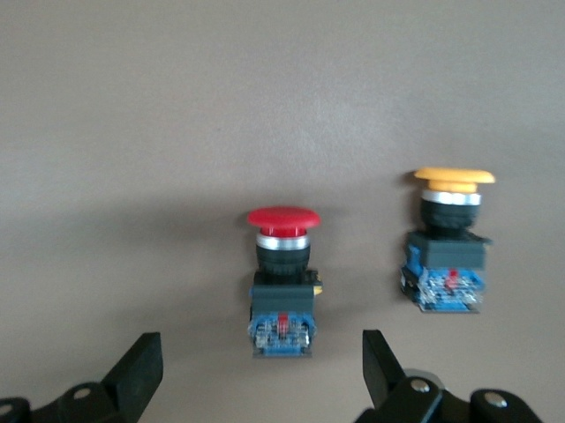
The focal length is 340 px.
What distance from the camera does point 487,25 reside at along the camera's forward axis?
190mm

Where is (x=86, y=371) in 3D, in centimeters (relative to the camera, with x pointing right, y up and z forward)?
(-12.0, -9.6, 20.4)

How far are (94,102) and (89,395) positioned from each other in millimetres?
150

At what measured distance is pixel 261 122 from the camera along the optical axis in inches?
7.52

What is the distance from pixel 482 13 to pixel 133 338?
0.28 m

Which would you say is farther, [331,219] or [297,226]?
[331,219]

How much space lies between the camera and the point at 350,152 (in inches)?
7.69

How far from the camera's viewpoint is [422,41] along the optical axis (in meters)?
0.19

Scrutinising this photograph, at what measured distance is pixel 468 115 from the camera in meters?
0.20

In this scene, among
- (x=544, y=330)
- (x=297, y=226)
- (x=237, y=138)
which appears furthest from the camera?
(x=544, y=330)

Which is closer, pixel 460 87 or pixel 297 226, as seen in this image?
pixel 297 226

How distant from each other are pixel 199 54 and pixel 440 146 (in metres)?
0.15

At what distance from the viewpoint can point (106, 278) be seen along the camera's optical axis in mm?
198

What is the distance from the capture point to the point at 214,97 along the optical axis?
0.19 metres

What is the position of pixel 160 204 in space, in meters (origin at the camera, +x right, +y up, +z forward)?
(-0.071, 0.005, 0.194)

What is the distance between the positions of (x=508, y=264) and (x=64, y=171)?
268 mm

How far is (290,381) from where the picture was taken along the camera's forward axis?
21.2 cm

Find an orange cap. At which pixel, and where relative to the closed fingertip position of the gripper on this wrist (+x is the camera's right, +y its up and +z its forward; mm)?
(454,176), offset (98, 78, 12)

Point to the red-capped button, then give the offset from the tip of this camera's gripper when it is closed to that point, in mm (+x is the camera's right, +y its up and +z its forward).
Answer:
[282,274], offset (10, 27, 15)
